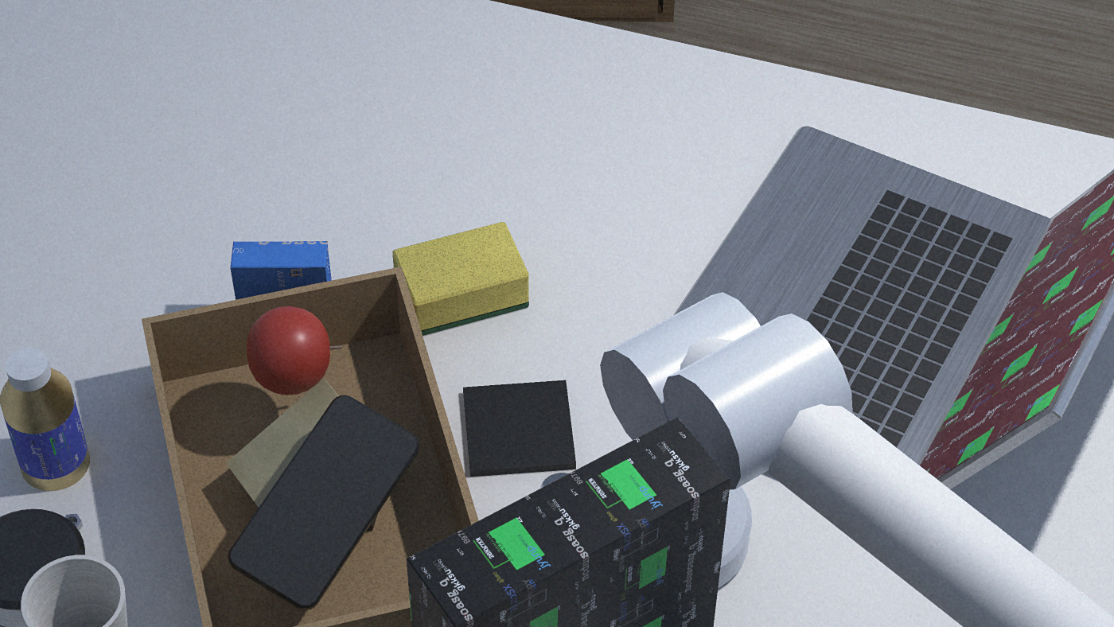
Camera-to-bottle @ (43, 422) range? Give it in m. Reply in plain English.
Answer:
The bottle @ (43, 422) lies at roughly 1.57m from the camera.
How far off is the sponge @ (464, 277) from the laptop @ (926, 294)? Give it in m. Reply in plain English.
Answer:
The 3D distance between the laptop @ (926, 294) and the sponge @ (464, 277) comes to 0.37m.
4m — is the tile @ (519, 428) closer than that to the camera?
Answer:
Yes.
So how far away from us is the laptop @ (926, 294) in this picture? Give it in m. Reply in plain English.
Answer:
The laptop @ (926, 294) lies at roughly 1.74m from the camera.
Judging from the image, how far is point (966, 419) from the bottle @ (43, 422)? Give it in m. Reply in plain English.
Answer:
The 3D distance between point (966, 419) and the bottle @ (43, 422) comes to 0.67m.
